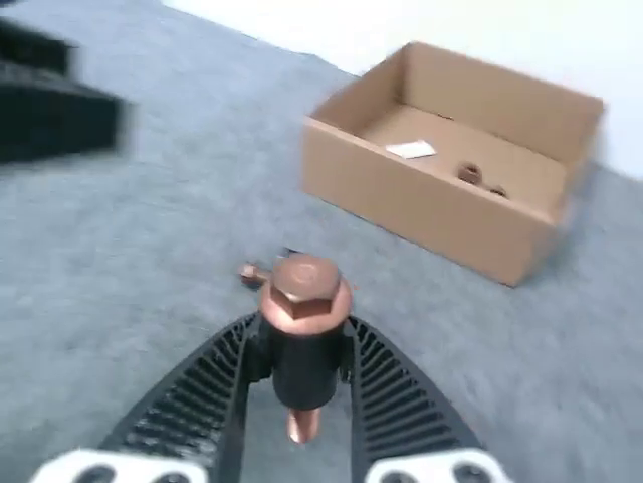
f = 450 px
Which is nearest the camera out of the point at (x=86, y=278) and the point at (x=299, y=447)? point at (x=299, y=447)
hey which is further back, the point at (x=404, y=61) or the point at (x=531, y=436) point at (x=404, y=61)
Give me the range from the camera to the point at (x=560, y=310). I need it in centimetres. 32
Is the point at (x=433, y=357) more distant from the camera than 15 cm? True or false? true
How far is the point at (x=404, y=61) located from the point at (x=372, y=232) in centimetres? 20
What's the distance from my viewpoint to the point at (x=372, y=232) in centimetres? 35
